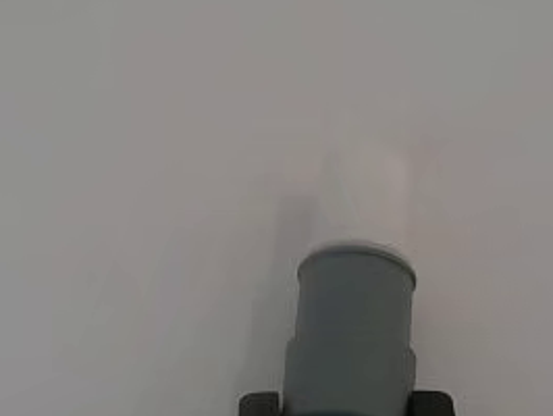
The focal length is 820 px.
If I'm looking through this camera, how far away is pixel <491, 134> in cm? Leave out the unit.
23
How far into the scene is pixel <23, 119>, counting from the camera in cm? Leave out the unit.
25
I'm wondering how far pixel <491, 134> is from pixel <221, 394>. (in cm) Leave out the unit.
10
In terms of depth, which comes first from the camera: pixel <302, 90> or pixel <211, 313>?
pixel <211, 313>
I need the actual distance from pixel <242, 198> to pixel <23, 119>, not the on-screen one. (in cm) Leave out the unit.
7
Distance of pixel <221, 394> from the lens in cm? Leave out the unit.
19
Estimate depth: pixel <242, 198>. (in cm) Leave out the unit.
23
